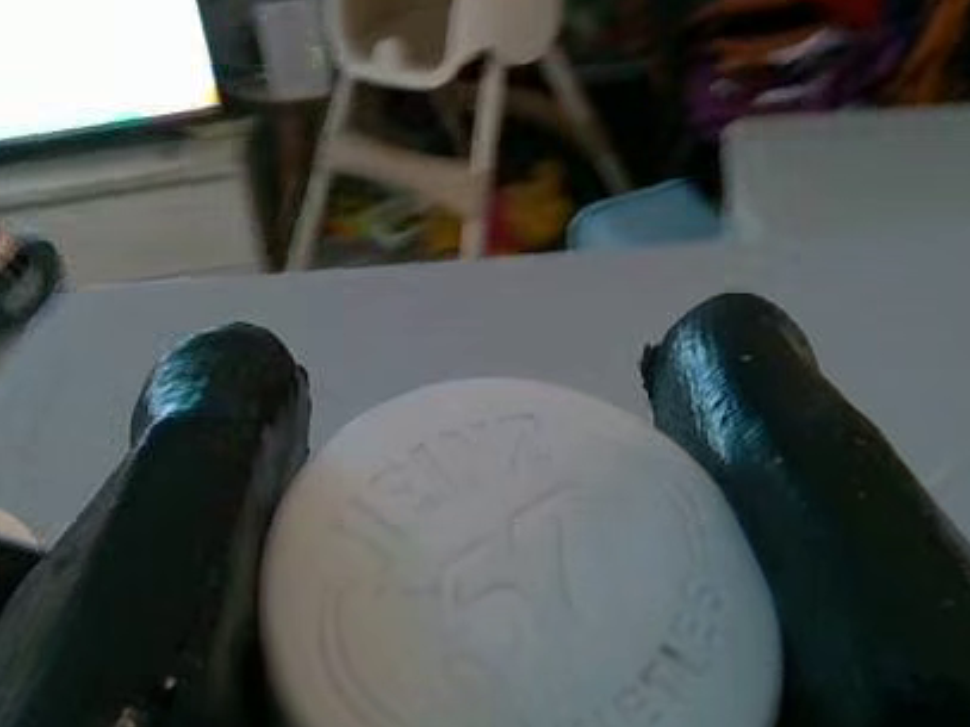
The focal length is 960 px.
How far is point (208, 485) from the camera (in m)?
0.07
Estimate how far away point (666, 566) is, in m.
0.07
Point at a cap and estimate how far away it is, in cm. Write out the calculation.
Location: (520, 630)
Edges: (263, 641), (780, 641)
Size in the image = 780 - 263 = 517 px
True size ~ 3.6 cm
Distance = focal length * true size / size in the image = 960 * 3.6 / 517 = 6.7 cm
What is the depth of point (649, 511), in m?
0.07
